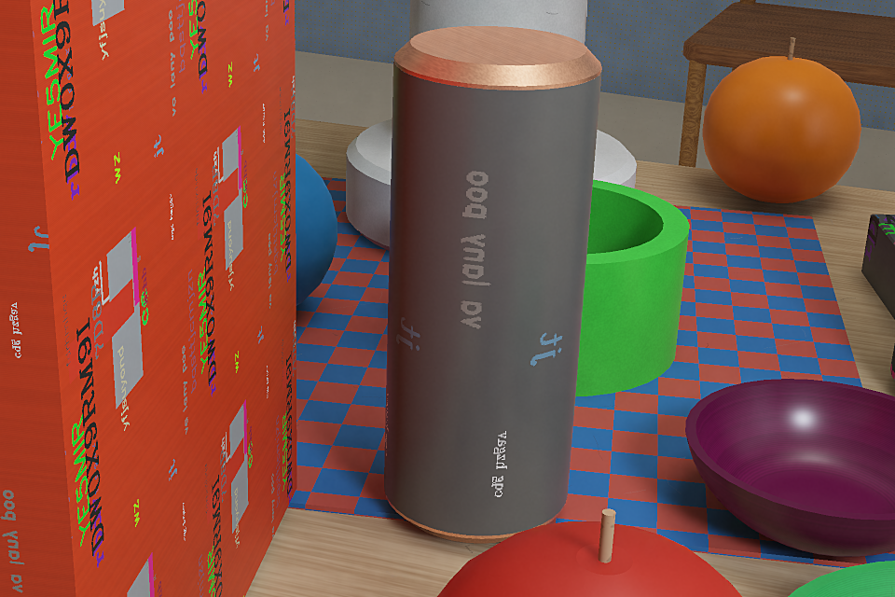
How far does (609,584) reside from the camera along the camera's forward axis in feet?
0.844

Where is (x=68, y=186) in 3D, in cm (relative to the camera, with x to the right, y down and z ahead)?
(-6.0, -1.8, 22.2)

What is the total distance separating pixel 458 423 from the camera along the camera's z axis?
0.371 meters

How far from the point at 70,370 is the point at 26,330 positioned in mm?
11

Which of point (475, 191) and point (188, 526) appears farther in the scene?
point (475, 191)

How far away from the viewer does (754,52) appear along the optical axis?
218.0 cm

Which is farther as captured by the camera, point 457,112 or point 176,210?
point 457,112

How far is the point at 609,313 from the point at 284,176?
0.145 meters

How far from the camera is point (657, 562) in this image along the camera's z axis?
266 millimetres

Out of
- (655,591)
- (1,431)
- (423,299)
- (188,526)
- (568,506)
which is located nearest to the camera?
(1,431)

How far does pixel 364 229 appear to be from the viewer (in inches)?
23.60

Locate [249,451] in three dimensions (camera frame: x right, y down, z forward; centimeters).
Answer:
(-4.9, 3.8, 35.2)

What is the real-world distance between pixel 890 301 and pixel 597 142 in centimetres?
15.1

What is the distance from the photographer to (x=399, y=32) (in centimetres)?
393.5

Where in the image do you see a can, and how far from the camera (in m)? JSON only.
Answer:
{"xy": [487, 275], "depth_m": 0.354}

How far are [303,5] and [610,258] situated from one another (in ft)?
12.080

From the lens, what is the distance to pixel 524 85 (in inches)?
13.23

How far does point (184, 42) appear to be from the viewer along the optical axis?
0.894ft
